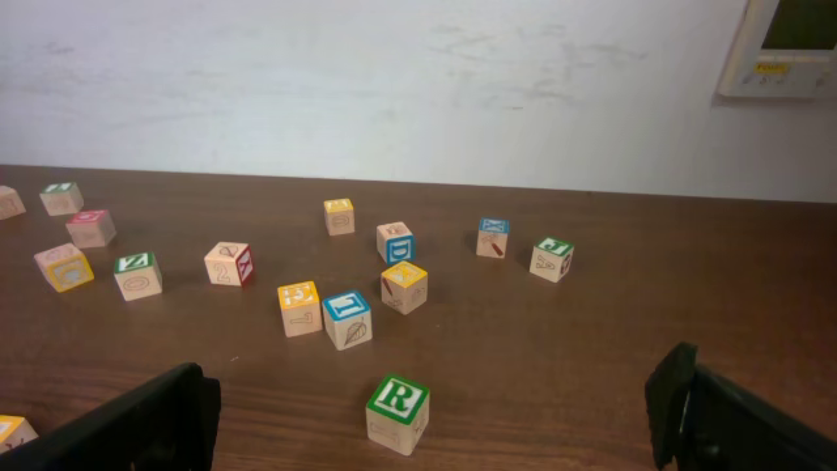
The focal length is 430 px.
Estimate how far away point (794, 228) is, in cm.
52.7
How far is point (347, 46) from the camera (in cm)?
54.5
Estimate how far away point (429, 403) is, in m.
0.293
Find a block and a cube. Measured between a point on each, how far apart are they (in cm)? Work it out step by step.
Block: at (399, 403), depth ≈ 25.7 cm
Cube: at (347, 313), depth ≈ 32.7 cm
Offset in the image plane ≈ 6.0 cm
Depth offset = 32.7 - 25.7 = 7.0 cm
Total distance = √(offset in the image plane² + depth offset²) = √(6.0² + 7.0²) = 9.2 cm
